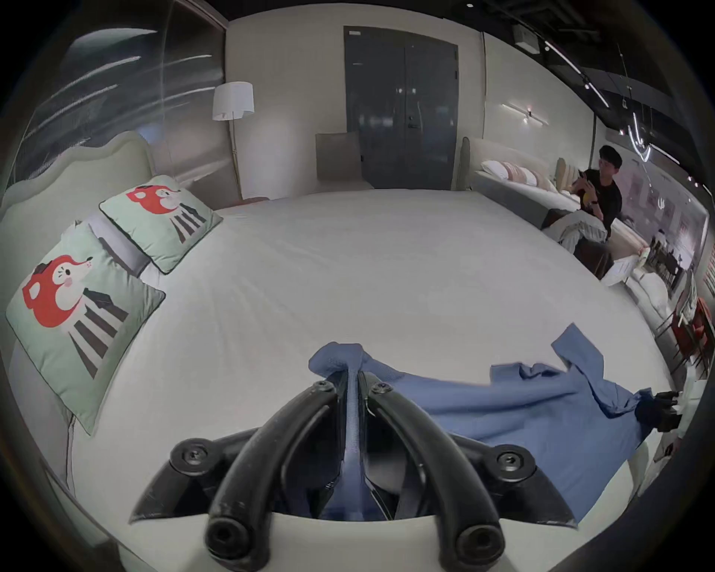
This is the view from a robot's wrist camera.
* **distant one of the spot at pixel 437,448, the spot at pixel 311,134:** spot at pixel 311,134
* **the spot at pixel 477,132 depth (from camera) (centimeters):** 211.6
* **the spot at pixel 491,355 distance from viewpoint (centimeters):** 28.9
* **depth at the spot at pixel 342,280 (centimeters):** 44.7
* **depth to the spot at pixel 245,422 (centimeters):** 21.7
* **the spot at pixel 448,350 camera depth (centimeters):** 30.4
* **point-to-point distance the spot at pixel 437,448–the spot at pixel 311,134 (centimeters):** 265.4
